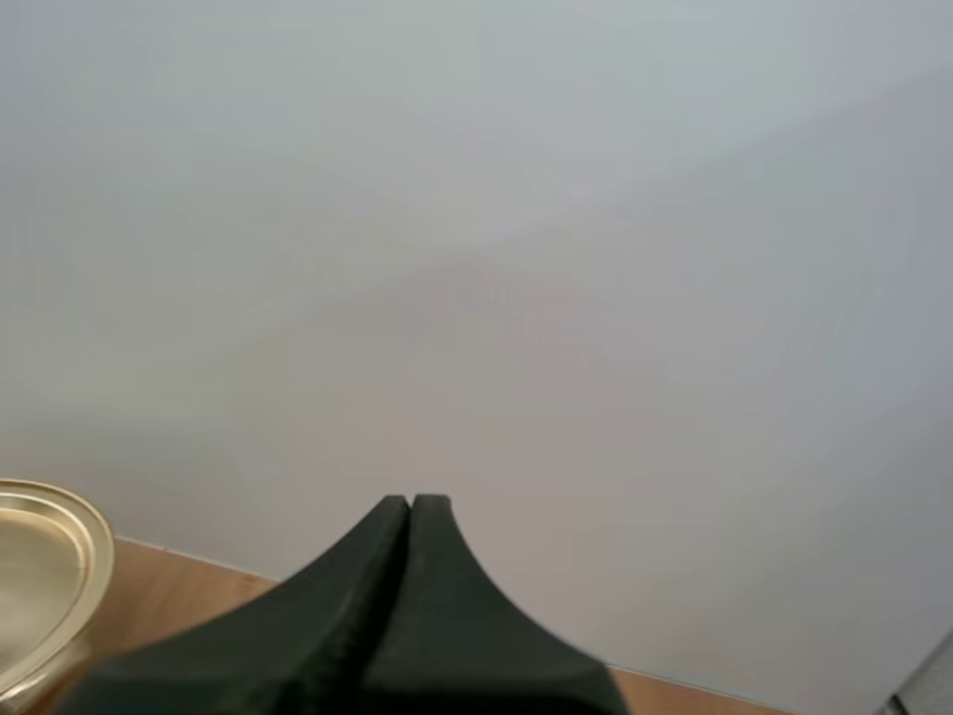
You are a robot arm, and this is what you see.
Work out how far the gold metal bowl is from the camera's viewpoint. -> ~35.1 centimeters.
